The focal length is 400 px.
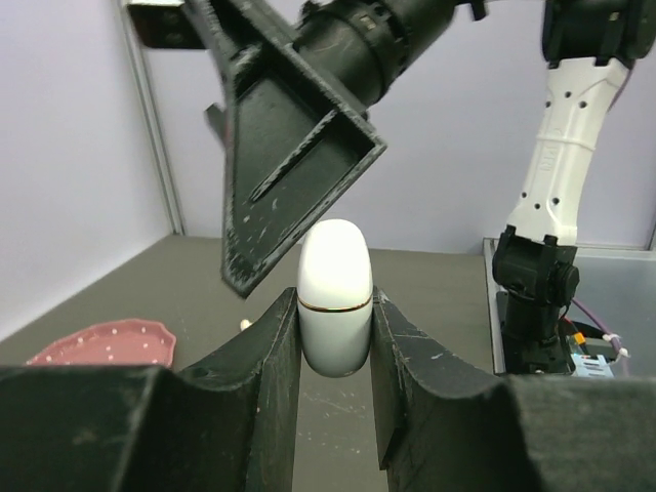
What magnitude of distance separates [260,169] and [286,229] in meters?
0.025

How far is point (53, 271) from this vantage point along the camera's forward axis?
70.7 cm

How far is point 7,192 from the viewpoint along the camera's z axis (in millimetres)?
625

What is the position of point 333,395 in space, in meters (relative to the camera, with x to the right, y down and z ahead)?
(0.000, 0.172, 0.464)

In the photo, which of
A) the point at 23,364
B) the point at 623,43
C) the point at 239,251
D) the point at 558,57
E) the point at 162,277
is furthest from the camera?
the point at 162,277

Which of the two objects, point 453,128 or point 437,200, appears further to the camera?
point 437,200

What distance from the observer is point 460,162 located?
75.7cm

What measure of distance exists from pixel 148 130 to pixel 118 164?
118mm

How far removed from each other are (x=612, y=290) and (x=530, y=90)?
1.163ft

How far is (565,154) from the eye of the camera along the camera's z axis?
41.6 centimetres

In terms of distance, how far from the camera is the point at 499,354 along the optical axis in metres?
0.500

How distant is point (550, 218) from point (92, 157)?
0.791m

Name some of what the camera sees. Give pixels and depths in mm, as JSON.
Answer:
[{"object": "charging case", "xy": [334, 308], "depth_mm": 113}]

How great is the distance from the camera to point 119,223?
839 mm

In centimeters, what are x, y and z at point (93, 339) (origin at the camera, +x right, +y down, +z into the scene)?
(-34.3, 13.3, 56.8)

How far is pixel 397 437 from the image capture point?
0.073 meters

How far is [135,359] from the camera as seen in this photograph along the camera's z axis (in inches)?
20.77

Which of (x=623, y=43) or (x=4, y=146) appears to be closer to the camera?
(x=623, y=43)
